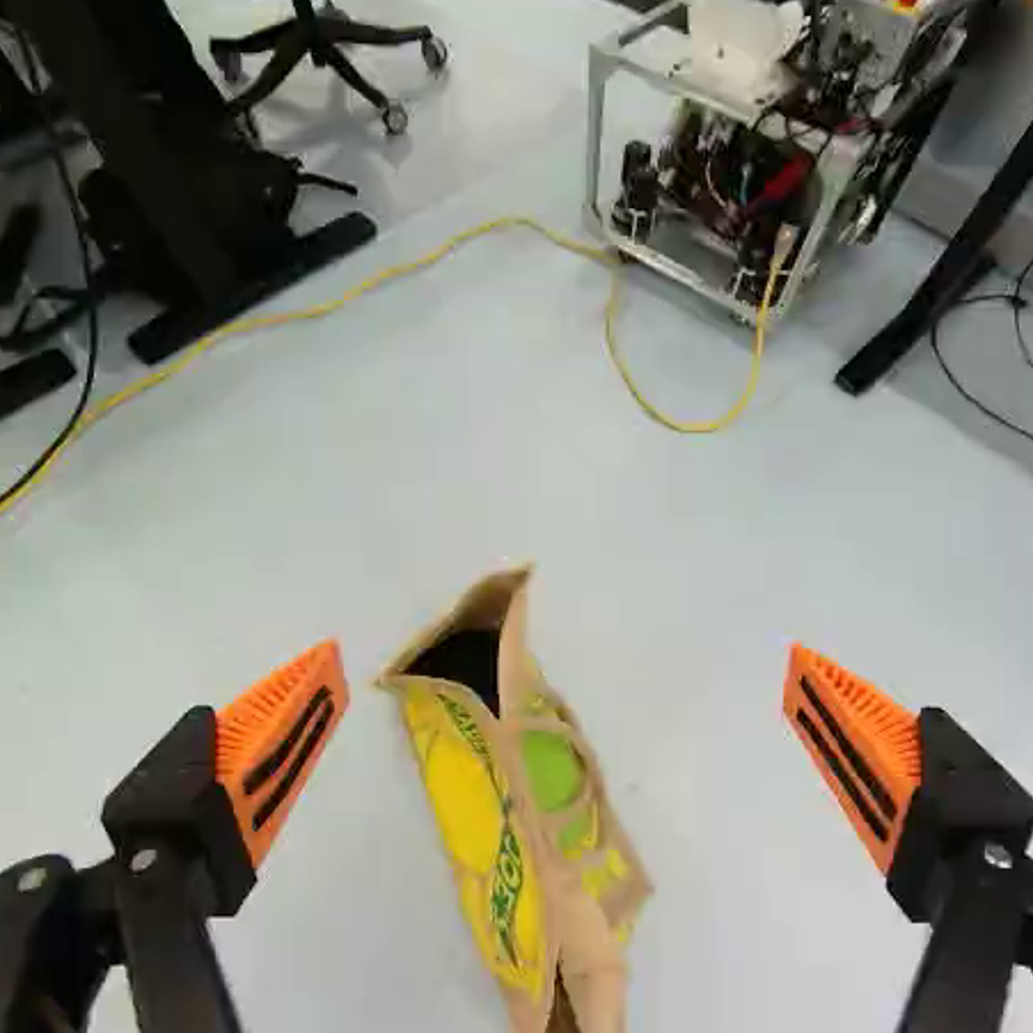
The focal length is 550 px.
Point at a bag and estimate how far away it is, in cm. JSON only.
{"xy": [548, 869], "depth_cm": 49.1}
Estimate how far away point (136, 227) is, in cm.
97.0
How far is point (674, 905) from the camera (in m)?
0.724
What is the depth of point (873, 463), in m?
1.027
